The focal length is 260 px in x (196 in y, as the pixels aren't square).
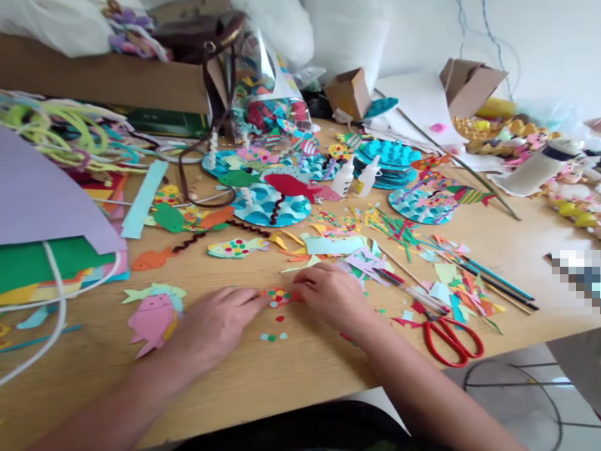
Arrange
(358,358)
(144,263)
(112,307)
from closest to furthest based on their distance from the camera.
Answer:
(358,358) → (112,307) → (144,263)

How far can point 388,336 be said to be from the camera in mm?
241

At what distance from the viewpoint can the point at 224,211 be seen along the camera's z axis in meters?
0.454

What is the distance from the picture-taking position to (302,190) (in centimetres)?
39.3

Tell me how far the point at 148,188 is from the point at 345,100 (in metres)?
0.623

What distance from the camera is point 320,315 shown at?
275 mm

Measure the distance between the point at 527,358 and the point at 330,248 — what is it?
1.240 metres

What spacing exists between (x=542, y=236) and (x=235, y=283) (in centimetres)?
65.3

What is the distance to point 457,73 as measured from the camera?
0.884 meters

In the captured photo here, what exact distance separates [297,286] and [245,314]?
82 millimetres

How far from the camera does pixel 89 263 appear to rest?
1.141ft

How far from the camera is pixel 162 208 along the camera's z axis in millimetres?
435

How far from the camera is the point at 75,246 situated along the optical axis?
36.5 centimetres

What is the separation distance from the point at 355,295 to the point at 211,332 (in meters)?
0.150

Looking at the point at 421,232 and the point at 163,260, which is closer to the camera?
the point at 163,260

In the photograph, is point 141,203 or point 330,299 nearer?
point 330,299

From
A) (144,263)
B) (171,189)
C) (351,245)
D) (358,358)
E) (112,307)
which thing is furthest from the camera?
(171,189)

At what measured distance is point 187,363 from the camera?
0.737 feet

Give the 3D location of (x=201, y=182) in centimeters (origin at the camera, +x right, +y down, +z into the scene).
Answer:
(-17.3, -9.9, 51.2)

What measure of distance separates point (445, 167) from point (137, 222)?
2.469 ft

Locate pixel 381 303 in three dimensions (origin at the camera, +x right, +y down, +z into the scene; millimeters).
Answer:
(114, 145, 341)

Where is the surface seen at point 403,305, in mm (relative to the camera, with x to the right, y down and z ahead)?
(146, 150, 340)

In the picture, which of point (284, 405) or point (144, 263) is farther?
point (144, 263)
